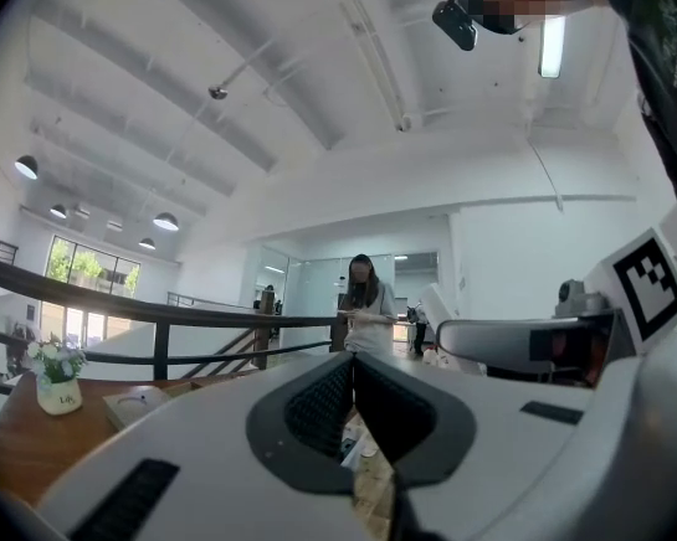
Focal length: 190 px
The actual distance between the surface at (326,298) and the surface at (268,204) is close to 2408 mm.
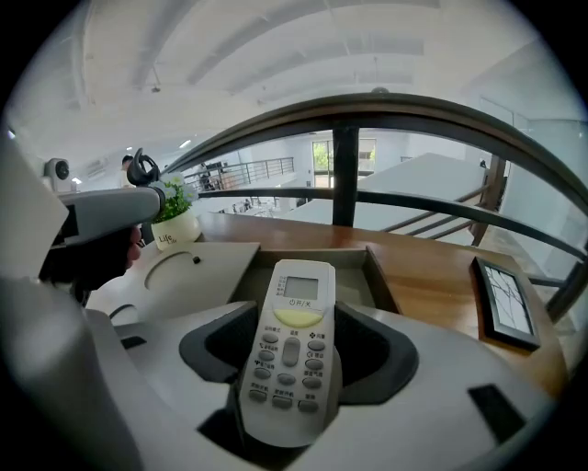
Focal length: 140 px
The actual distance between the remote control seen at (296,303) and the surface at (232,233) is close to 311 mm.
